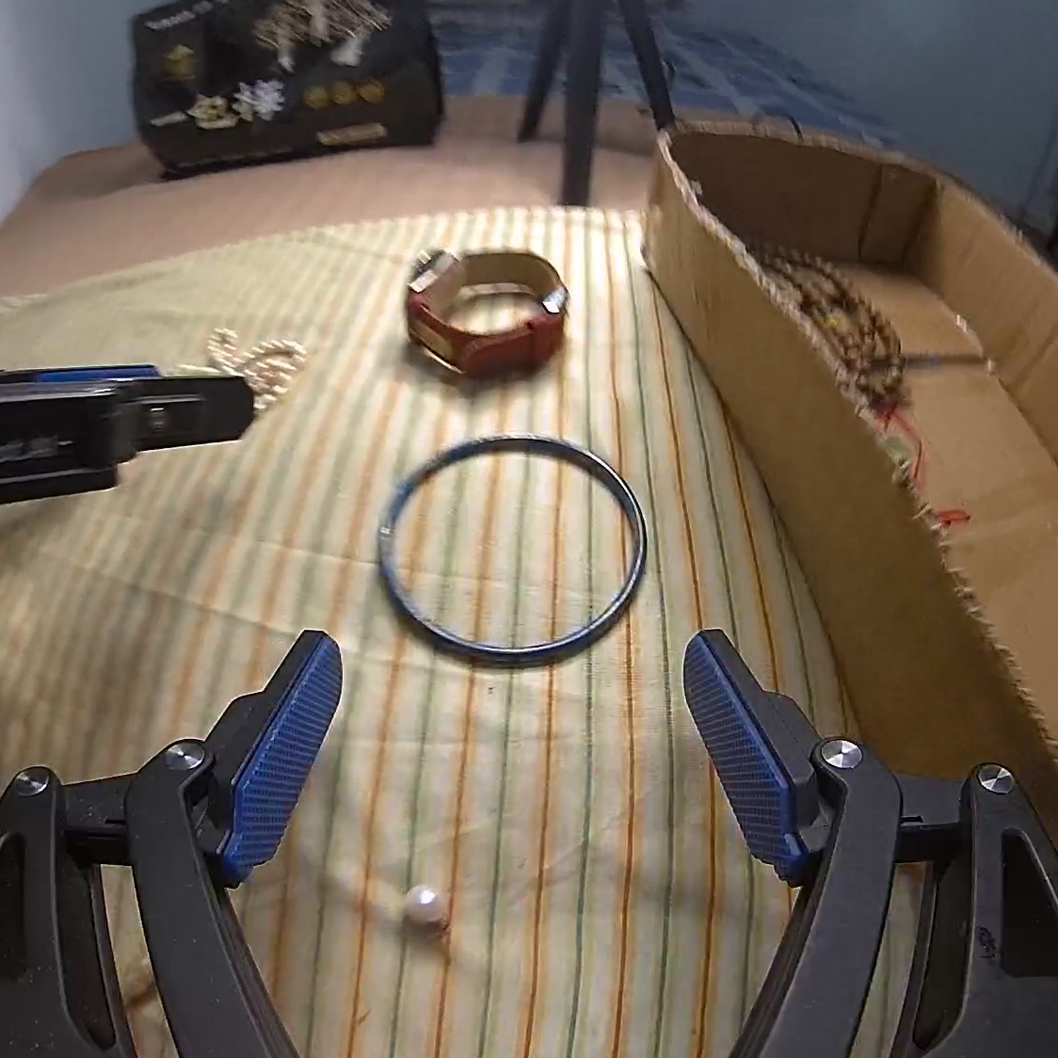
(1) Is the red-strapped watch too wide for fingers limited to a 10 cm opening?
Solution: no
(2) If the cardboard box at pixel 960,597 were picked up and set down at the small pearl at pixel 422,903, which way would it have moved across the image: left or right?
Solution: left
(3) To be at the cardboard box at pixel 960,597, must the black snack bag at pixel 280,65 go farther from the camera or closer to it?
Solution: closer
(4) Is the red-strapped watch a place that the black snack bag at pixel 280,65 reaches by moving closer to the camera or farther from the camera?
Solution: closer
(5) The black snack bag at pixel 280,65 is fixed in place; which horizontal direction should the red-strapped watch be shifted to reach it?
Solution: left
(6) Ignoring left and right, is the small pearl up or down from the black snack bag at pixel 280,65 in the picture?
Solution: down
(7) Which way, up or down in the image, would the cardboard box at pixel 960,597 have to slide to end up at the small pearl?
Solution: down
